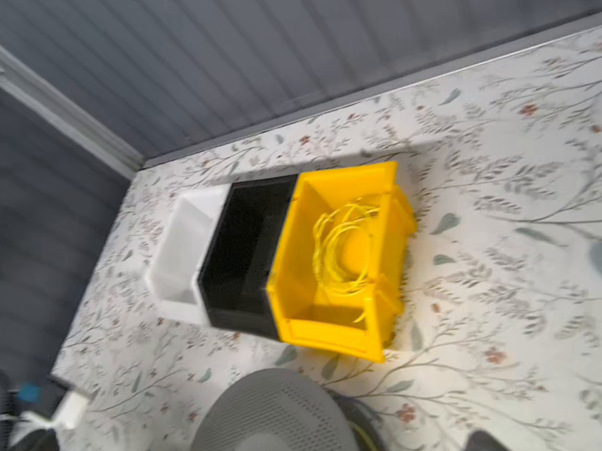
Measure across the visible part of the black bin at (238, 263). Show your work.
Real span ~ 18.3 cm
Edges: (235, 330), (254, 180)
Span in pixels = sqrt((254 - 235)**2 + (330 - 180)**2) = 151 px
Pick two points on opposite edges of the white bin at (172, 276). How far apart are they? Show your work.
Real span ~ 18.7 cm
Edges: (175, 319), (194, 190)
Span in pixels = sqrt((194 - 175)**2 + (319 - 190)**2) = 130 px
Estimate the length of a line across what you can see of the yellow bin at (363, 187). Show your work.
Real span ~ 18.4 cm
Edges: (324, 349), (362, 166)
Span in pixels = sqrt((362 - 324)**2 + (349 - 166)**2) = 187 px
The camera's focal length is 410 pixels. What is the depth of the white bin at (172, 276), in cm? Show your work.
Depth = focal length * real span / span in pixels = 410 * 18.7 / 130 = 59.0 cm
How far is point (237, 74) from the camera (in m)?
0.696
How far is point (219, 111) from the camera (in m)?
0.791
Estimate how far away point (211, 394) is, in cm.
52.9
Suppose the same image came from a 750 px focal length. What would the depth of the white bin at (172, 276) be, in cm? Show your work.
Depth = focal length * real span / span in pixels = 750 * 18.7 / 130 = 107.9 cm
